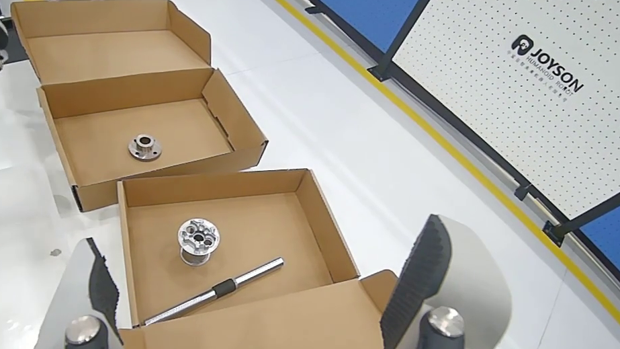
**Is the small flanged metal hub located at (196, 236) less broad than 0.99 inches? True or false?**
False.

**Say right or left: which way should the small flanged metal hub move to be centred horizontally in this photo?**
Right.

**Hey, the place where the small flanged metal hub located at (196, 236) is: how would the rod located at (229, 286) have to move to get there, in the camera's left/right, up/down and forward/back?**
1.8 inches to the left / 2.7 inches up / 0.1 inches forward.

